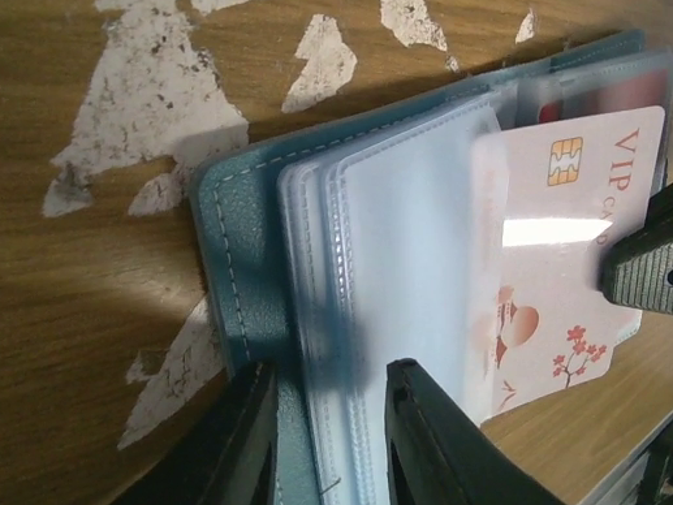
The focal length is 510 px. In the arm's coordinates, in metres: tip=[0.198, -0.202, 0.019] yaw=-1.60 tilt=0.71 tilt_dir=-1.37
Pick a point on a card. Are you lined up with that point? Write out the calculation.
Card: pixel (579, 172)
Going straight down, the gripper lands at: (323, 387)
Error right in the image ≈ 0.073 m
Error up in the image ≈ 0.032 m
Image right, in the arm's axes = (cos(yaw), sin(yaw)) = (cos(-1.60), sin(-1.60)) = (-0.029, -1.000)
Image up, in the arm's axes = (-sin(yaw), cos(yaw)) = (1.000, -0.029)
Move = error right * image right + error up * image up = 0.073 * (-0.029, -1.000) + 0.032 * (1.000, -0.029) = (0.030, -0.074) m
Target = tip + move = (0.198, -0.202) + (0.030, -0.074) = (0.228, -0.276) m
Distance to move = sqrt(0.030^2 + (-0.074)^2) = 0.080 m
Lined up (within 0.02 m)? 0.080 >= 0.02, so no
